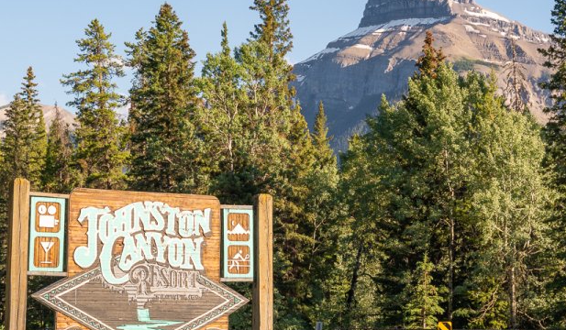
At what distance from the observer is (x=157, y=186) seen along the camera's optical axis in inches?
2257

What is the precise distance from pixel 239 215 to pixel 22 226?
425 cm

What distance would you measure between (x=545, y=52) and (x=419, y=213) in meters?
11.5

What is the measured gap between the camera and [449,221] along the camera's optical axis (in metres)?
49.1

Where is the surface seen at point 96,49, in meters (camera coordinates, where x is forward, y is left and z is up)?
(69.32, 14.26, 8.89)

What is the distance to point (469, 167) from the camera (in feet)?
158

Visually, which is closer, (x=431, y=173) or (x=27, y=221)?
(x=27, y=221)

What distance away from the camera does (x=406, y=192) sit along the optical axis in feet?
160

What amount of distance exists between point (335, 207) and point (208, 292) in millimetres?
35688

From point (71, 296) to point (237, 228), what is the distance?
348cm

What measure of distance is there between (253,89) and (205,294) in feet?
127

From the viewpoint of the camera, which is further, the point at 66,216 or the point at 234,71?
the point at 234,71

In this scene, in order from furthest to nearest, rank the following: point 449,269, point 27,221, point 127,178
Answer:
point 127,178 → point 449,269 → point 27,221

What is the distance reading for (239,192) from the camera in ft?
163

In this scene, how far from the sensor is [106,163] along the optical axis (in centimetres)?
6766

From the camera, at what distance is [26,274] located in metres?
16.0

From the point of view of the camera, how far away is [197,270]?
1753cm

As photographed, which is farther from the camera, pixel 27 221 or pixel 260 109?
pixel 260 109

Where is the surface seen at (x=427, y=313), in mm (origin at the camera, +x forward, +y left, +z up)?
(46772, -7574, -7791)

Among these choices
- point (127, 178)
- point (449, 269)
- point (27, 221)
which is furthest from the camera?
point (127, 178)

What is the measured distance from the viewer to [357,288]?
60010 millimetres

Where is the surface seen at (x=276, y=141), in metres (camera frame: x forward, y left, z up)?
(51.19, 0.36, 1.33)

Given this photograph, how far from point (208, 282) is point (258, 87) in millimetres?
39185
